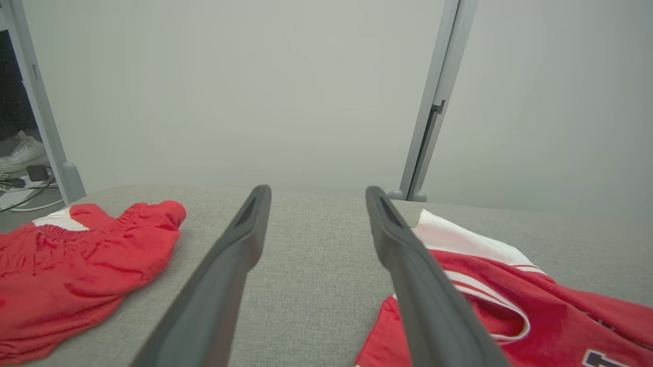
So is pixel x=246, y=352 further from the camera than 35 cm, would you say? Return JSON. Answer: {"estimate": false}
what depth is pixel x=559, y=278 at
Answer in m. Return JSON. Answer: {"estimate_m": 0.277}
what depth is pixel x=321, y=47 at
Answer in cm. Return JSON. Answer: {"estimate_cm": 57.1}
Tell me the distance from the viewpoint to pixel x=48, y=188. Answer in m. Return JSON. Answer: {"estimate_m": 1.065}
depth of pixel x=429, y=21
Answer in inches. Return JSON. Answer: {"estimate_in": 21.3}
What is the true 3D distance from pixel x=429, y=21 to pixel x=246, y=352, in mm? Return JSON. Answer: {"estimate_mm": 667}
